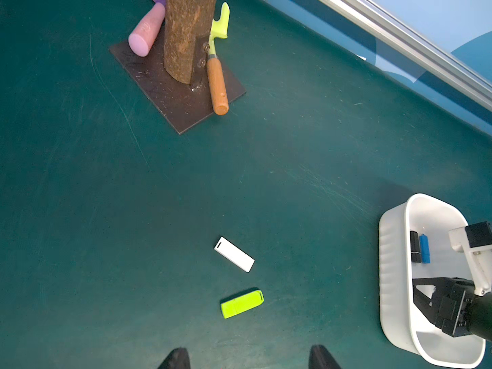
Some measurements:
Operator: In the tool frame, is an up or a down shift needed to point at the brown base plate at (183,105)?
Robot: The gripper should go up.
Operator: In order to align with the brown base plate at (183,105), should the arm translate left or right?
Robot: That's left.
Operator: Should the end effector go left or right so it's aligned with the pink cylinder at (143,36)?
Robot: Left, judging by the image.
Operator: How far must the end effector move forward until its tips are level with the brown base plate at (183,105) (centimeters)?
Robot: It's 29.0 cm.
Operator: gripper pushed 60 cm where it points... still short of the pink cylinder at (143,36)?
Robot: no
